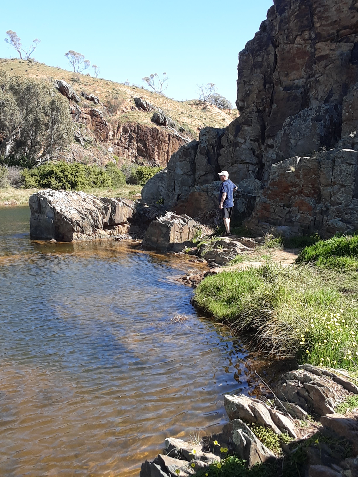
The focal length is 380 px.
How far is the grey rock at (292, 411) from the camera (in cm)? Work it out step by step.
Endpoints: (280, 401), (307, 414)
Physical size ~ 26.3 cm
Apparent size = sqrt((307 - 280)**2 + (414 - 401)**2) = 30 px
Distance from the camera = focal length * physical size / apparent size = 380 * 26.3 / 30 = 333.1 cm
